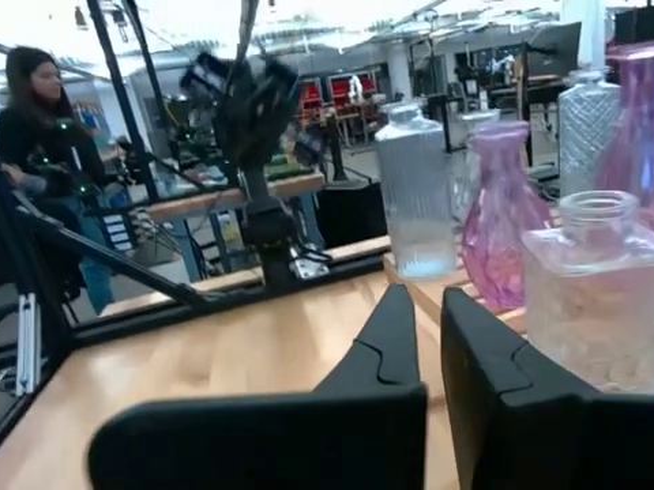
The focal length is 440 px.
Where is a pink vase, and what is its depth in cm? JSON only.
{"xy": [508, 213], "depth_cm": 27.5}
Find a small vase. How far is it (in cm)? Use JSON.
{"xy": [641, 170], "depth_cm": 25.9}
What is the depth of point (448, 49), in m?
5.098
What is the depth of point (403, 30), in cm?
508.3
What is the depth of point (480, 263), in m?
0.283
